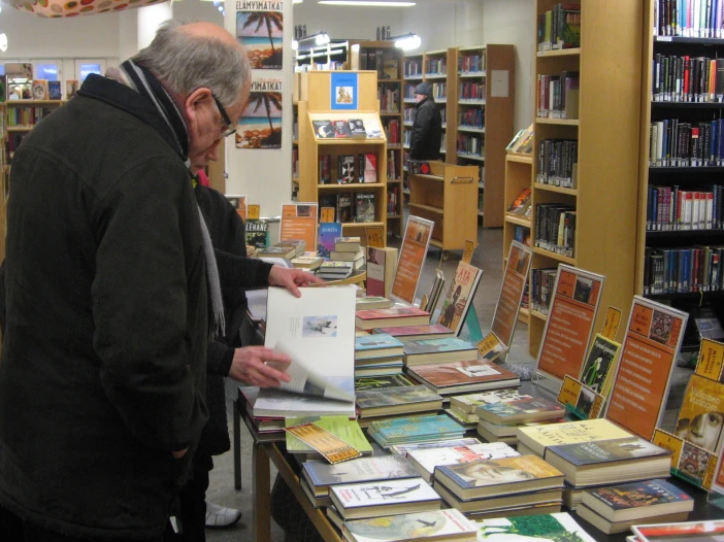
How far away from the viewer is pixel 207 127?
1.52 meters

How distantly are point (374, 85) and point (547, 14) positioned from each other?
2486 mm

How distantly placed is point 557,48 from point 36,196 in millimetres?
4173

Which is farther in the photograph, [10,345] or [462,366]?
[462,366]

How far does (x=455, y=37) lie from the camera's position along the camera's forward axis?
14204mm

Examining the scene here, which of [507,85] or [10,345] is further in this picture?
[507,85]

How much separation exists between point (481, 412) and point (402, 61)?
10.9 metres

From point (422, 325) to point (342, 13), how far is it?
15.0m

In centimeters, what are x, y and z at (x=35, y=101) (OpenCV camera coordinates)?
(-494, -257, 1289)

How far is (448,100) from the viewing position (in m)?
12.8

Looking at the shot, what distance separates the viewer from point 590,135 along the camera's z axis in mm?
4751

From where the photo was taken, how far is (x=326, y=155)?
7828 millimetres

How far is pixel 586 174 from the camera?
478 centimetres

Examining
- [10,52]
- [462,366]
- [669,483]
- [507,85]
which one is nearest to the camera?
[669,483]

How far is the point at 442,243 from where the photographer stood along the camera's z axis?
31.0ft

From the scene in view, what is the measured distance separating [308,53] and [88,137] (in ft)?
36.7

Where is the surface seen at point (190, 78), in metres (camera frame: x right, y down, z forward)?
(-0.30, -0.33, 1.47)

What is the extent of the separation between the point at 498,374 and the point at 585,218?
2696 millimetres

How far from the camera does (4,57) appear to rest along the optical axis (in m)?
16.3

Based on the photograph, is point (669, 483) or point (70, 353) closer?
point (70, 353)

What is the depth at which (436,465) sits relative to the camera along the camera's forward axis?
1.76 meters

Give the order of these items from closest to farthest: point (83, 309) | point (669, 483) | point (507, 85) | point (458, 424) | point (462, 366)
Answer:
point (83, 309) → point (669, 483) → point (458, 424) → point (462, 366) → point (507, 85)

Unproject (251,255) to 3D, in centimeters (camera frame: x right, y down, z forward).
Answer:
(-56, -8, 432)
